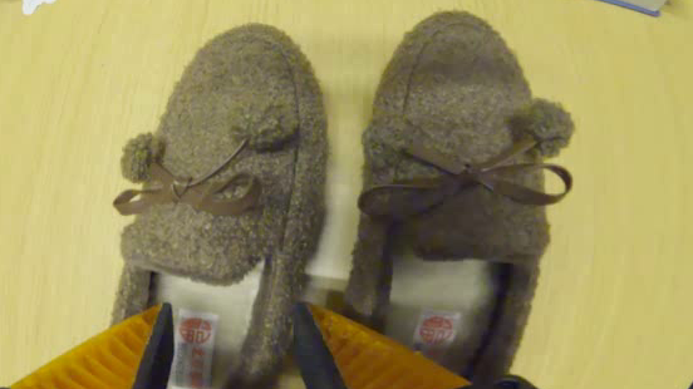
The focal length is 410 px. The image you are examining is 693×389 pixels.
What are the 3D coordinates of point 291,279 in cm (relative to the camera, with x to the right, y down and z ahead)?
(-1.9, 3.8, 15.3)

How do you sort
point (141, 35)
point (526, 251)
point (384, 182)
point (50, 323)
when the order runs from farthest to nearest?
point (141, 35) > point (50, 323) > point (384, 182) > point (526, 251)

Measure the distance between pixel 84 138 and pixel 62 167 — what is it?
1.05 inches

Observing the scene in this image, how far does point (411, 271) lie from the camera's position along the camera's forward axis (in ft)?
0.502

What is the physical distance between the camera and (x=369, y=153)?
6.32 inches

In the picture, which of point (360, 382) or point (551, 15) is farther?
point (551, 15)

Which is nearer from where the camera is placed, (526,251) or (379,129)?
(526,251)

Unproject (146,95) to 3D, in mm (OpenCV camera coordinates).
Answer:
(-120, -67, 217)

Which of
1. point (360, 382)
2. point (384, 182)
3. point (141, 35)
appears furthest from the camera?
point (141, 35)

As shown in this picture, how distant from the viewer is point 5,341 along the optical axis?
184mm

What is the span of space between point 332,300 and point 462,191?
94 mm

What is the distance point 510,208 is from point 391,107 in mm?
66

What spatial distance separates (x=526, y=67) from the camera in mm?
225

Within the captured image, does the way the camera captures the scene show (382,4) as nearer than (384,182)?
No

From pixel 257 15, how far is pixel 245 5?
0.047 ft

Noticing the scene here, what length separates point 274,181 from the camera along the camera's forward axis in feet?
0.499

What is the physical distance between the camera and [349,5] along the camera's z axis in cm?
23.1

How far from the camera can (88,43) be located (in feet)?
0.738

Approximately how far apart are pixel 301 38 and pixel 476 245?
171mm

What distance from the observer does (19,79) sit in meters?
0.219

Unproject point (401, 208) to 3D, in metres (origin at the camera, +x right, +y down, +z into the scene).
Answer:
(0.020, 0.006, 0.148)

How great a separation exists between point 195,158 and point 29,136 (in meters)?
0.164

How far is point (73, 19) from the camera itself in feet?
0.749
